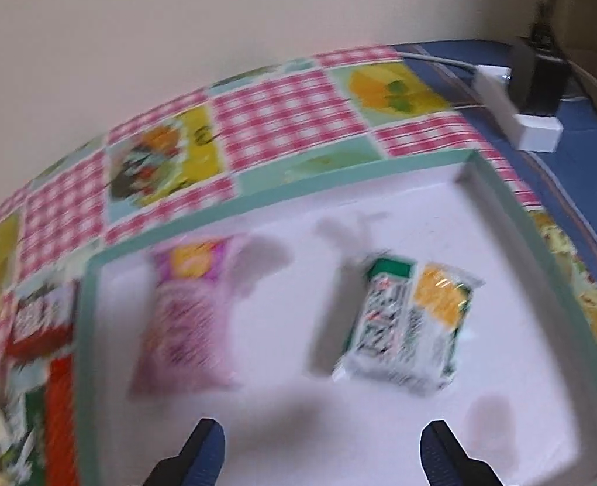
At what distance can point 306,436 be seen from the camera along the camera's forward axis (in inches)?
6.43

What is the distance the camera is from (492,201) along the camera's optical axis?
224 millimetres

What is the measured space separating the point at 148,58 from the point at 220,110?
11.6 cm

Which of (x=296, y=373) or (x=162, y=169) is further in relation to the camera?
(x=162, y=169)

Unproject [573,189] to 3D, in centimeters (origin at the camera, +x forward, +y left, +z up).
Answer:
(23.8, -22.7, 6.1)

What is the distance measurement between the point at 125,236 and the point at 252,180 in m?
0.115

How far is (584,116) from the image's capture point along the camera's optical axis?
30.3cm

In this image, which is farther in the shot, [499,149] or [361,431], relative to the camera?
[499,149]

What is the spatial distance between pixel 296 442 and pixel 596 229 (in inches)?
10.57

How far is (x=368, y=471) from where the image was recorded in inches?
5.80

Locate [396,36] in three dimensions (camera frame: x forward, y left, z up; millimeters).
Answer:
(405, -119, 279)

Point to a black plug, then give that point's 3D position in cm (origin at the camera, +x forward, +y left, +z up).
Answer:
[524, 98], at (24.9, -18.6, 13.7)

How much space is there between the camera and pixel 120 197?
12.20 inches

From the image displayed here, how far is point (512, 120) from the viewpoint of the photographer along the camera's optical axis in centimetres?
26.8

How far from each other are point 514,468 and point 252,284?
7.36 inches

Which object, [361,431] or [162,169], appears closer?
[361,431]

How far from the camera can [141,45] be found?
1.081 feet

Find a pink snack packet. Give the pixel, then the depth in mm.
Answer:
[187, 321], 173 mm

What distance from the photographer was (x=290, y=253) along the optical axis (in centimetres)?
23.3
